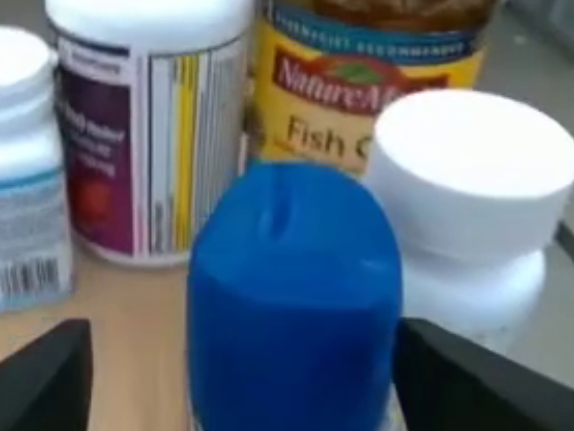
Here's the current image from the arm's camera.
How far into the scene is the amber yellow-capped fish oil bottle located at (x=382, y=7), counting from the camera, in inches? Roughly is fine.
8
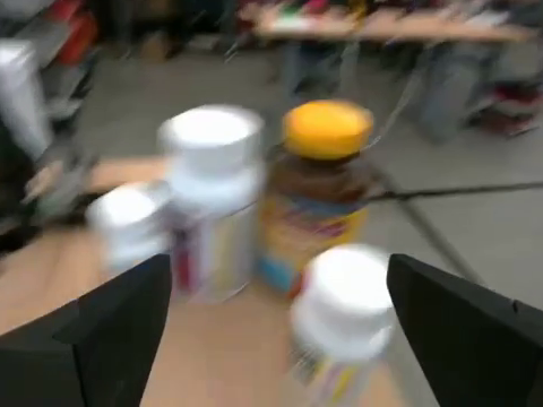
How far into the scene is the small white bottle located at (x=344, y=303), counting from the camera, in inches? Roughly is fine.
7
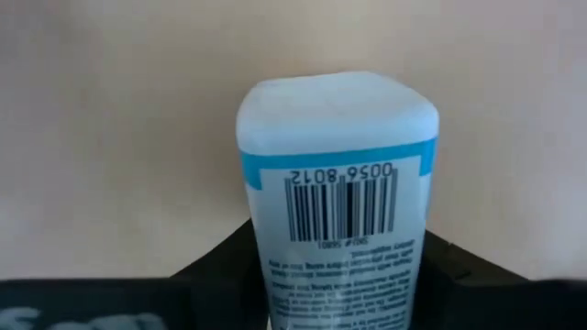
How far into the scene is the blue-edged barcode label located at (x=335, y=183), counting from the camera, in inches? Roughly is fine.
2
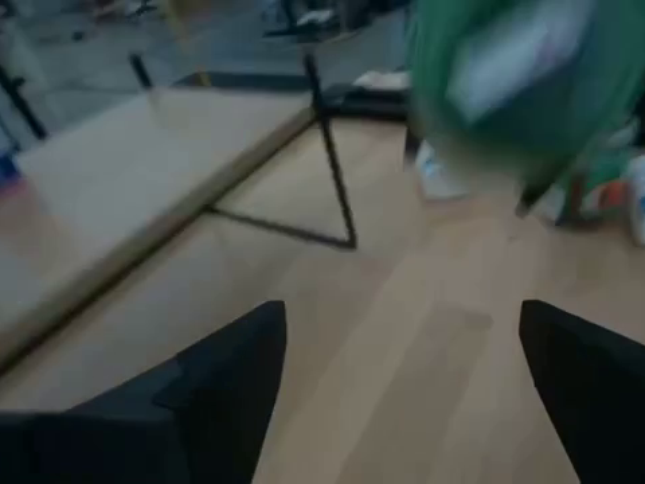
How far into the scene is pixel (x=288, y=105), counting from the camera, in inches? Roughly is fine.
13
